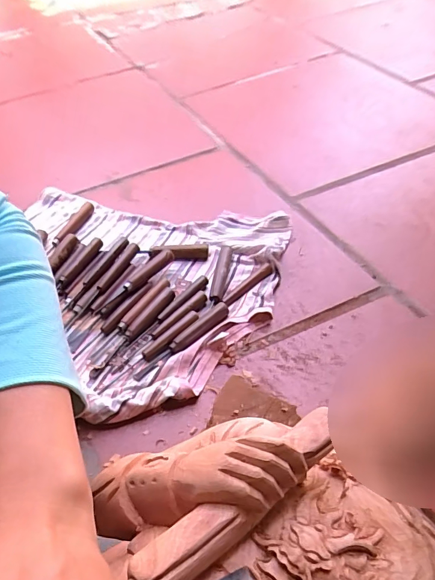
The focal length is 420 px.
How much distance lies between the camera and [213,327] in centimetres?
63.4

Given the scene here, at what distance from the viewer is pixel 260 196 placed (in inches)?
35.91

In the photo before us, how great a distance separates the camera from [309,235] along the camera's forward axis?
831mm

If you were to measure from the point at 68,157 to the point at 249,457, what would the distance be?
1392mm

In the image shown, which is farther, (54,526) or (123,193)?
(123,193)

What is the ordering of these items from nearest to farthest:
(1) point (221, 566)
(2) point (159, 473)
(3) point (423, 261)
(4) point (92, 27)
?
(1) point (221, 566)
(2) point (159, 473)
(3) point (423, 261)
(4) point (92, 27)

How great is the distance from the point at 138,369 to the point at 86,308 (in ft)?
0.467

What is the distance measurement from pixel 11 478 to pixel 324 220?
2.642 feet

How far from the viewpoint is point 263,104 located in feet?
4.222

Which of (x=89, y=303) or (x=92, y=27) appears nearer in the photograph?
(x=89, y=303)

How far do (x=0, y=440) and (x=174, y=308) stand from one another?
49.5 cm

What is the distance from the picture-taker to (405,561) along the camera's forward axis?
0.221 metres

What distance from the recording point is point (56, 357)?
0.215m

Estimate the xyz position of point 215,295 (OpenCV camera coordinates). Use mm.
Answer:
(-8, 13, 684)

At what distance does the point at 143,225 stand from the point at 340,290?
379 millimetres

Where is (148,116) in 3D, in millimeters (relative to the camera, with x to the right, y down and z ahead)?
(-213, -491, 1342)

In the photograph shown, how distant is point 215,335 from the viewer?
629 millimetres

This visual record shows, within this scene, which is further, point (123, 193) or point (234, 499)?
point (123, 193)

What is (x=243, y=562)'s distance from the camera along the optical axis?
0.650 feet

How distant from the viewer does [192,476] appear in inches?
8.17

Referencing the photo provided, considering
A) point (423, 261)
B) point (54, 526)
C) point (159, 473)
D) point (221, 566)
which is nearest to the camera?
point (54, 526)

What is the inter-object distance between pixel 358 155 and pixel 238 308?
1.847 feet

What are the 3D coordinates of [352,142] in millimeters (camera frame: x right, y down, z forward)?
(293, -318, 1089)
